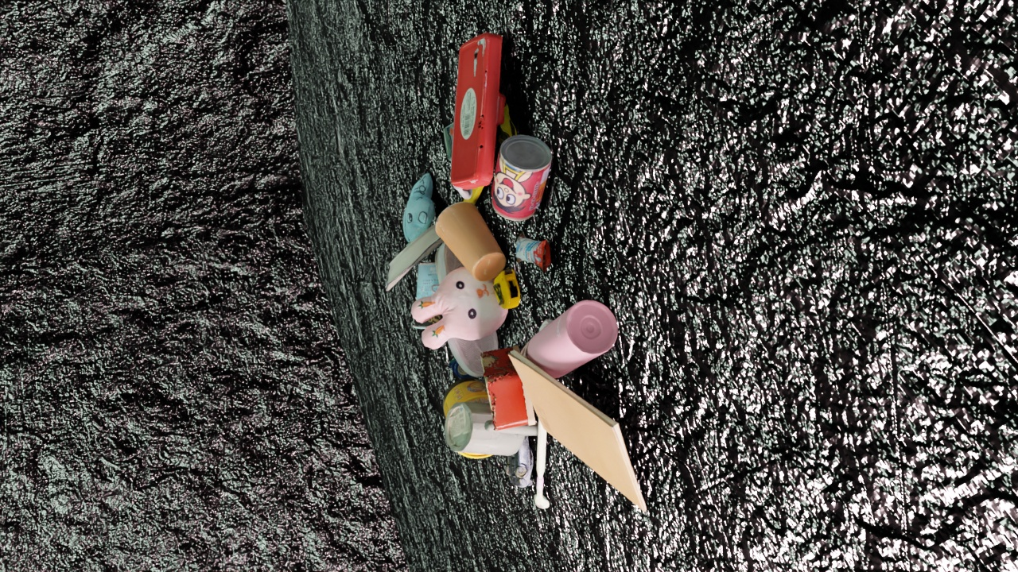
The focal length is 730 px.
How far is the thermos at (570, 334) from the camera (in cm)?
92.0
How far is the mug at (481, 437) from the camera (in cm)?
114.9
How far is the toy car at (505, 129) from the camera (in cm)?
100.2
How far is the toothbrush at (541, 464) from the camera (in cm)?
114.1
